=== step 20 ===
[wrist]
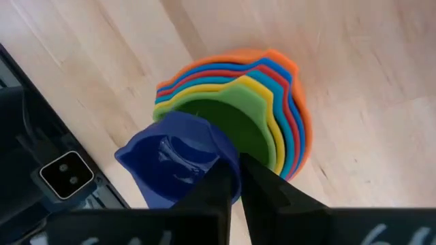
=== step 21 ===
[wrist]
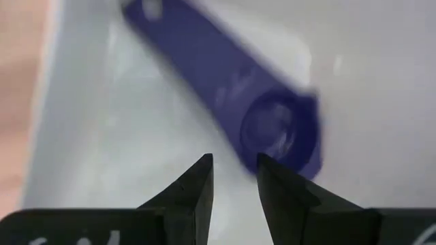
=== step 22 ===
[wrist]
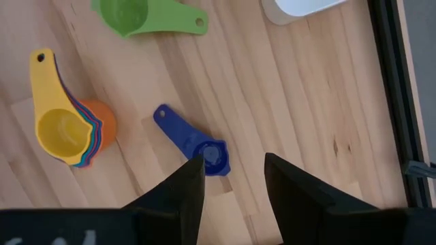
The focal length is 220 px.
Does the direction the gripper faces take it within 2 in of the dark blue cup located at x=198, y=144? No.
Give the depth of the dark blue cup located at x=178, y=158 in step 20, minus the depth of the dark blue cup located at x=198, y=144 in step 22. -7.4 in.
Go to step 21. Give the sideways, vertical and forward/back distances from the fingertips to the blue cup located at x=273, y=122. 1.1 in right, 0.2 in up, 1.7 in forward.
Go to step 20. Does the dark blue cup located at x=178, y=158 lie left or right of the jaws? Left.
